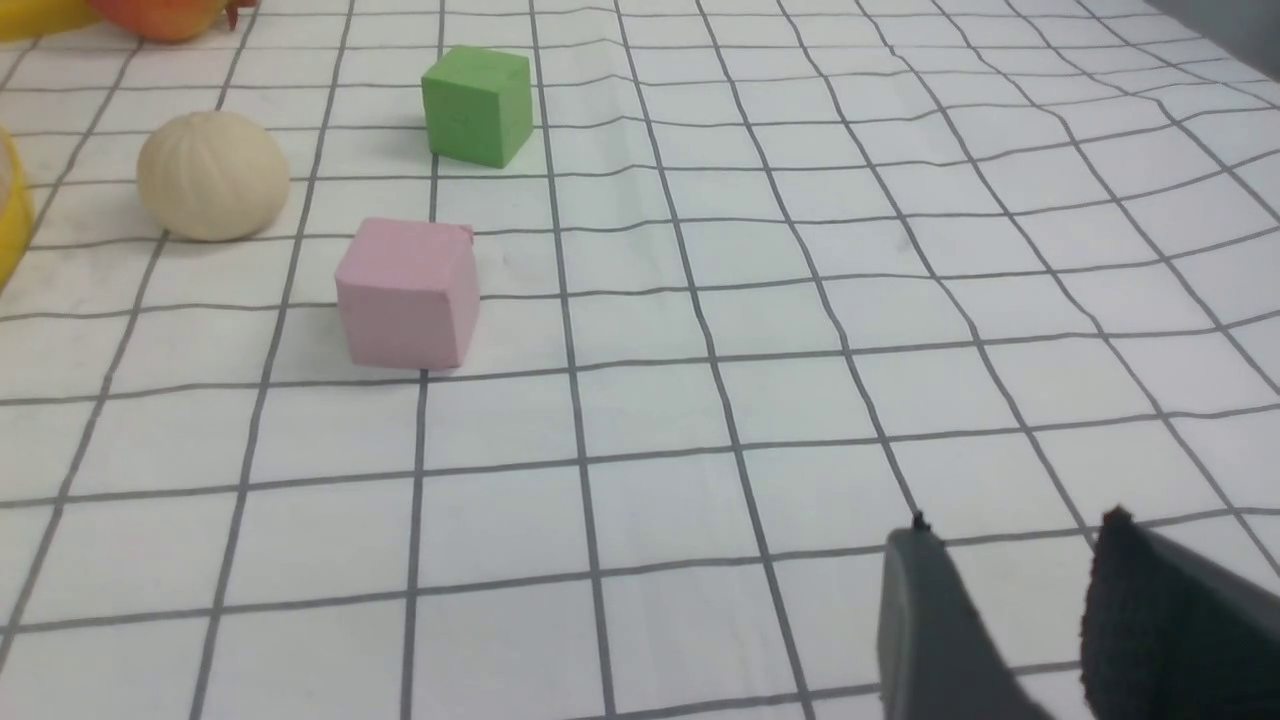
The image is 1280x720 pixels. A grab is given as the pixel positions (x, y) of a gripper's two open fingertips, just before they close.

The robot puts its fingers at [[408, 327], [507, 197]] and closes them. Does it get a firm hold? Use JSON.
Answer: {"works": false, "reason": "finger_hits_object"}

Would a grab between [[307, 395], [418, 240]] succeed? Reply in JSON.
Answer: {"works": true}

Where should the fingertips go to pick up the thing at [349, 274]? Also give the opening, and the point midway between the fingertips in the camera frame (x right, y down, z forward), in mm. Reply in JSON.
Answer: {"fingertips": [[328, 307], [506, 322]], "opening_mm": 60, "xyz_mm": [-81, -21, 306]}

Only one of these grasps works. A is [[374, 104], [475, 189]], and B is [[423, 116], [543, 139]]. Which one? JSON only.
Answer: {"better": "B", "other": "slips"}

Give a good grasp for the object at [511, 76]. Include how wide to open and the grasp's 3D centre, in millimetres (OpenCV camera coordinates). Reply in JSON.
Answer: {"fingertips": [[417, 130], [545, 131]], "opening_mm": 55, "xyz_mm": [-77, -107, 397]}

